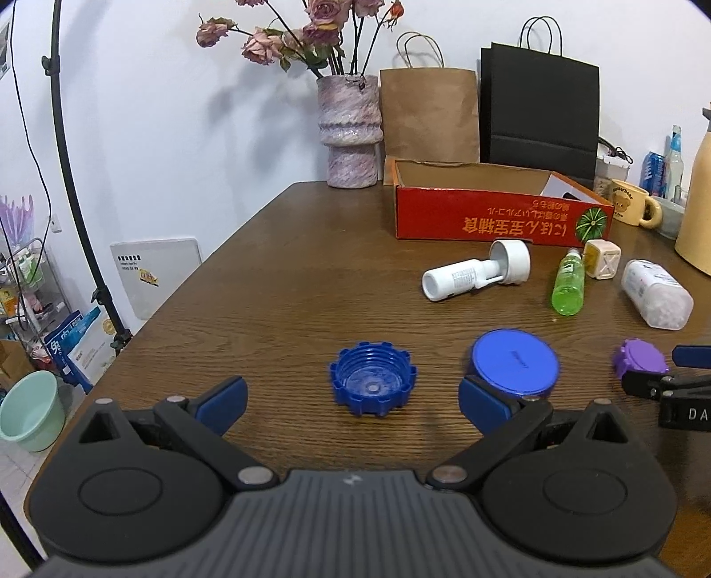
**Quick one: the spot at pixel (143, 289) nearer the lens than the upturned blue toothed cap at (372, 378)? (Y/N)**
N

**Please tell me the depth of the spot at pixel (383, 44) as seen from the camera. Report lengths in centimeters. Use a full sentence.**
The spot at pixel (383, 44) lies at roughly 58.1 cm from the camera.

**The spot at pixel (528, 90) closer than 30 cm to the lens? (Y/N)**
N

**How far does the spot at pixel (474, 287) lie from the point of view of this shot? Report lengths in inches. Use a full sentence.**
The depth of the spot at pixel (474, 287) is 11.9 in.

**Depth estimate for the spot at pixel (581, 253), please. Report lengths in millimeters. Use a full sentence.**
In camera coordinates, the spot at pixel (581, 253) has a depth of 386 mm.

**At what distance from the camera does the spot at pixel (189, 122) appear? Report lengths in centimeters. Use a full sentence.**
The z-distance from the camera to the spot at pixel (189, 122) is 72.7 cm.

